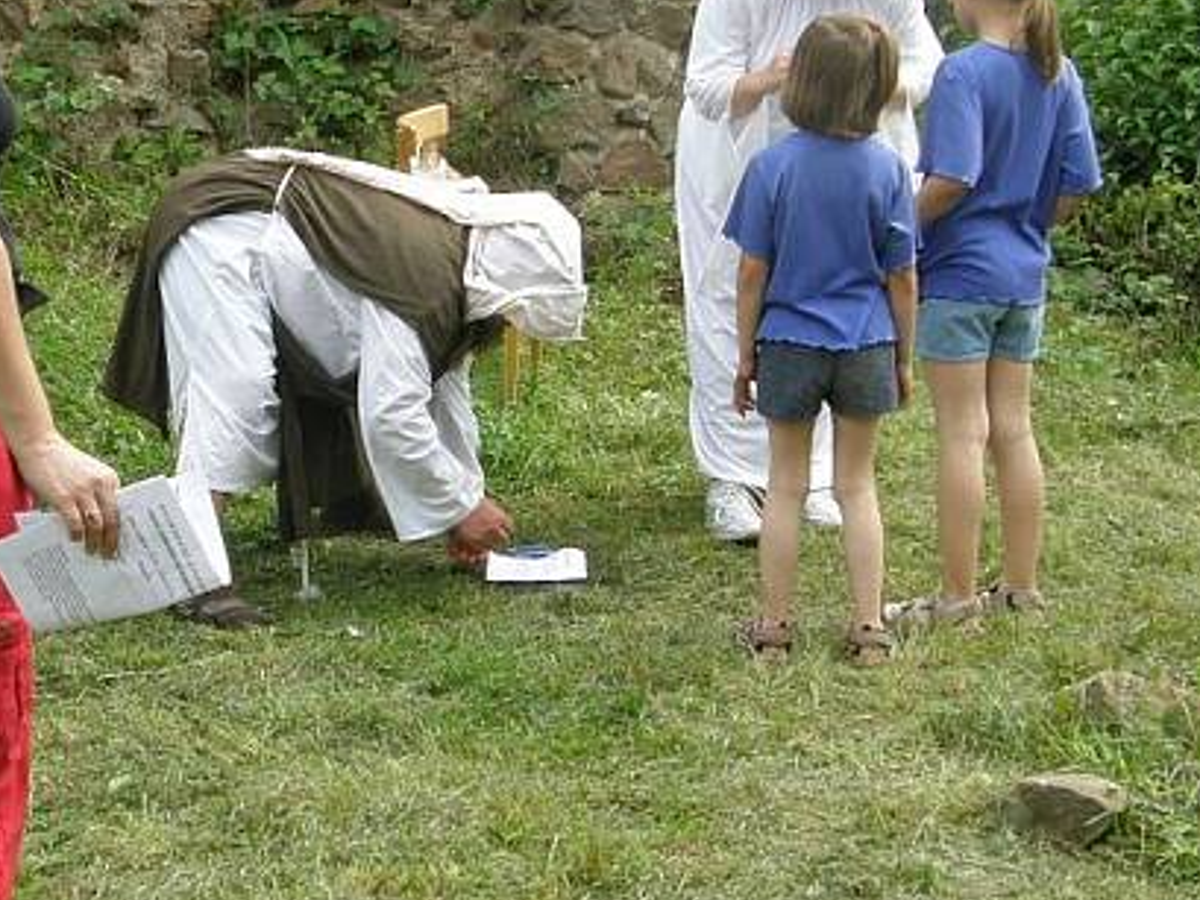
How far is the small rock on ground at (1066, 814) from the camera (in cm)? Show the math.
Endpoints: (1009, 791), (1120, 822)
Real size ≈ 18.1 cm
Apparent size = √((1120 − 1009)² + (822 − 791)²) = 115 px
Focal length ≈ 2280 px
Depth = focal length × real size / apparent size = 2280 × 18.1 / 115 = 358.9 cm
